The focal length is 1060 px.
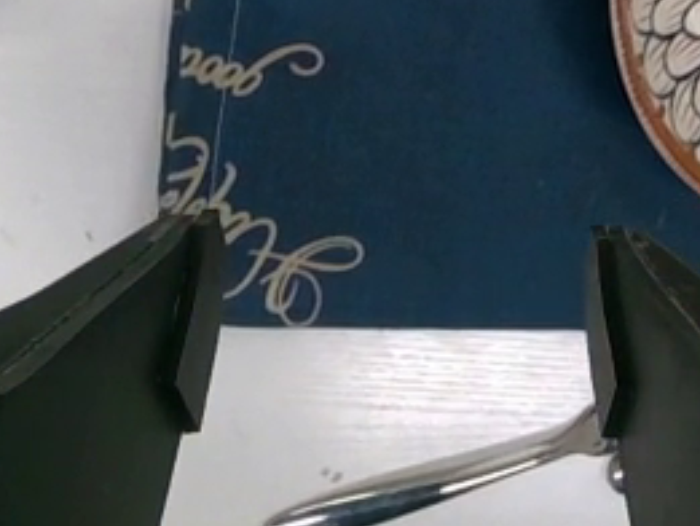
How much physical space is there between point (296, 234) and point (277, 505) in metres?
0.108

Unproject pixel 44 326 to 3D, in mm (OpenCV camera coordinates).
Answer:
(-30, 6, 107)

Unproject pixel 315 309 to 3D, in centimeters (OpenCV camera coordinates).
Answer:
(-1.2, 1.6, 38.3)

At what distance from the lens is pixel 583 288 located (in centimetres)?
41.7

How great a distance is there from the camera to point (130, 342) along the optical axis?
0.121m

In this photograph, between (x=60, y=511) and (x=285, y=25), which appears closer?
(x=60, y=511)

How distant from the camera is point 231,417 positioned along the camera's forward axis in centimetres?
39.5

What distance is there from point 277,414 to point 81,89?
0.454 feet

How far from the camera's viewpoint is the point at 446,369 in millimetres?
414

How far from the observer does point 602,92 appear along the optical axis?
391mm

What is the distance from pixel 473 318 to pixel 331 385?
5.9 cm

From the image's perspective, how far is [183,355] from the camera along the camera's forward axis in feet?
0.473

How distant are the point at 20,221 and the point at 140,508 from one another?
9.42 inches

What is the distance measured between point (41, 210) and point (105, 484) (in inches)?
9.82

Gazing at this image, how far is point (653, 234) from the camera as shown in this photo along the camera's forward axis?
1.373 ft

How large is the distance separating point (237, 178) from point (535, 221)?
4.58 inches

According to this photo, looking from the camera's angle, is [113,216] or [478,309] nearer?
[113,216]

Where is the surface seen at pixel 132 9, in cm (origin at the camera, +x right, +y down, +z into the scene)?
(-6.9, -8.1, 33.6)

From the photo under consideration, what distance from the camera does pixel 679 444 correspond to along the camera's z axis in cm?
10.1

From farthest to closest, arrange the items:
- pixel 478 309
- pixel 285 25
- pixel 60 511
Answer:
pixel 478 309 → pixel 285 25 → pixel 60 511

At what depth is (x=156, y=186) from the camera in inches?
14.10

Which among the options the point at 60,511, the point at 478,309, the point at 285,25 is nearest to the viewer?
the point at 60,511
